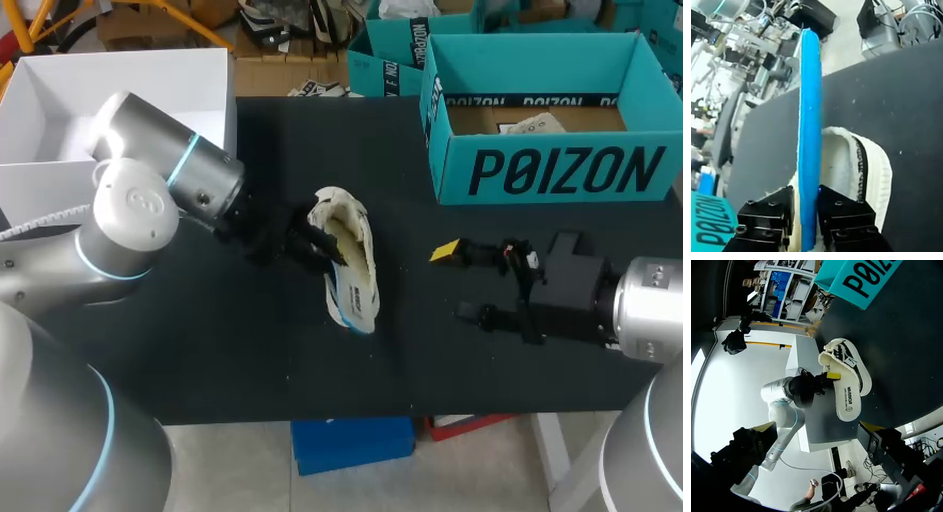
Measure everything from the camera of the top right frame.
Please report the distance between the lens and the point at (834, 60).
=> around 163.0cm
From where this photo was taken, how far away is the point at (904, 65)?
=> around 16.2cm
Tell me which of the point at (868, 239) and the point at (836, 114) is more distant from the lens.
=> the point at (836, 114)
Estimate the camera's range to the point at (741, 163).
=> around 50.0cm
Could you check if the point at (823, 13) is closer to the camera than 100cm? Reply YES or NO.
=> NO
